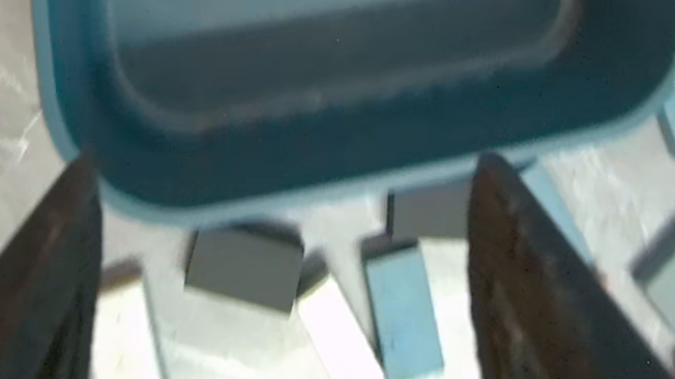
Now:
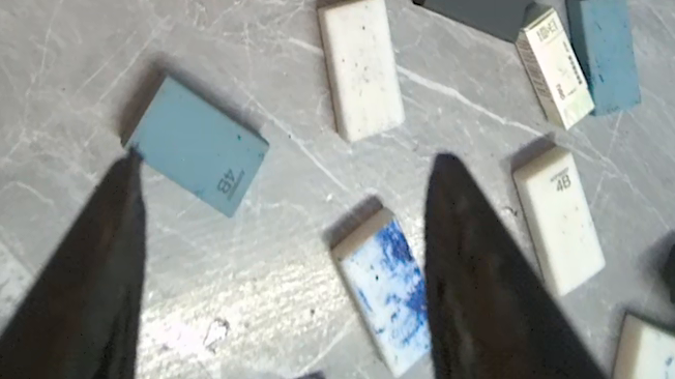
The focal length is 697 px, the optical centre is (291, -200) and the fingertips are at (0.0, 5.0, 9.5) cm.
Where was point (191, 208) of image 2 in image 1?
out of view
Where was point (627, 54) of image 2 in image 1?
[426, 315]
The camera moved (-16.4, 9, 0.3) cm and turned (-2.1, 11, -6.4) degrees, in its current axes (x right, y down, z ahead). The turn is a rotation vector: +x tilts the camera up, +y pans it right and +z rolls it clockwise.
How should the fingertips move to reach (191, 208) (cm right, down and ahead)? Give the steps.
Same point in image 1: out of view, so can't triangulate
Depth ≈ 23.6 cm
Right of the camera ≈ -3.4 cm
Down from the camera ≈ 12.9 cm
Offset = (right, down, depth) − fingertips = (-3.4, 12.9, 23.6) − (0.0, 5.0, 9.5) = (-3.4, 7.9, 14.1) cm
Between the fingers? no
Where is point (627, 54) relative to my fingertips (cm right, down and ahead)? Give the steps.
Same point in image 1: (426, 315)
Lens distortion: small
Without the rotation = (426, 315) rotated by (2.1, -11, 6.4) degrees = (235, 275)
Parallax in x = 235 − 627 = -392 px
Pixels from centre = 235 − 291 = -56 px
Depth = (focal length × move right − pixels from centre × move ahead) ÷ parallax = (697 × (-16.4) − (-56) × 0.3) ÷ (-392) = (-11430.8 − (-16.8)) ÷ (-392) = -11414 ÷ (-392) = 29.1 cm
Right of the camera ≈ 14.1 cm
Down from the camera ≈ 9.9 cm
Offset = (right, down, depth) − fingertips = (14.1, 9.9, 29.1) − (0.0, 5.0, 9.5) = (14.1, 4.9, 19.6) cm
Between the fingers? no
